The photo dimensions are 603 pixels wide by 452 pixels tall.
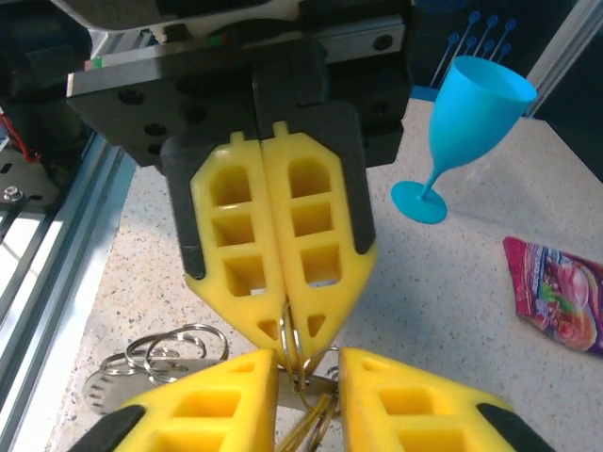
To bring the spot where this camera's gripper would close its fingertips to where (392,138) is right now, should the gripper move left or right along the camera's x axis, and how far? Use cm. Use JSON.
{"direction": "right", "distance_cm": 3.3}

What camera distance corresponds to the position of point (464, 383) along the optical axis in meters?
0.312

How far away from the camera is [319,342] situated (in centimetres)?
9.6

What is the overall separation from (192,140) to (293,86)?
3.1cm

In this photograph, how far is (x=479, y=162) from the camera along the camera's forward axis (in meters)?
0.563

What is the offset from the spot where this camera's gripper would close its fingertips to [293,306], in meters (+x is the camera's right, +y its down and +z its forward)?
(-0.004, -0.015, 0.003)

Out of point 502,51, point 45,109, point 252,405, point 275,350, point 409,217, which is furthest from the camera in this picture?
point 502,51

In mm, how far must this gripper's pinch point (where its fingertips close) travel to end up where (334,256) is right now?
29

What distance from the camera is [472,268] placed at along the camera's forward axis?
40.6 centimetres

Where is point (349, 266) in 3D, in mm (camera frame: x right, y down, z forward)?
(12, 9, 96)

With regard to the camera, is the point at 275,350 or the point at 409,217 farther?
the point at 409,217

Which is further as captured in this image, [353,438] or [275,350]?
[275,350]

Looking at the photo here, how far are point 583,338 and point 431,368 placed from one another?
0.527 feet

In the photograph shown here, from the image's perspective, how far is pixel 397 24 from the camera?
10.7cm

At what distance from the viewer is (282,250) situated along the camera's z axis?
0.097m

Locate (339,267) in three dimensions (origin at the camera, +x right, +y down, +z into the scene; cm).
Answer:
(1.0, 1.0, 9.9)

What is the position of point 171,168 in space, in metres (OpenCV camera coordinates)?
(-0.035, -0.017, 0.099)

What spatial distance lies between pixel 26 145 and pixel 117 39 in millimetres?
306

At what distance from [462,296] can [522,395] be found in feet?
0.330

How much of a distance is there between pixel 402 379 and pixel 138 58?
108 millimetres

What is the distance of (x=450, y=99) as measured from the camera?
346 mm

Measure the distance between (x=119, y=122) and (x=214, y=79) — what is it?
3.3 cm

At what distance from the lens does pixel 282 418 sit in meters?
0.265

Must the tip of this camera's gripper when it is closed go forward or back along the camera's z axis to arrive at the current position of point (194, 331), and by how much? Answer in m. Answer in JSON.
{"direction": "forward", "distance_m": 0.198}

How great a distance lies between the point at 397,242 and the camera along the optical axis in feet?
1.342

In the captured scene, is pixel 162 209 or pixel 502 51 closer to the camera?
pixel 162 209

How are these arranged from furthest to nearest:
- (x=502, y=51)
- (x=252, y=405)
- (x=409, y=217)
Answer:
(x=502, y=51) > (x=409, y=217) > (x=252, y=405)
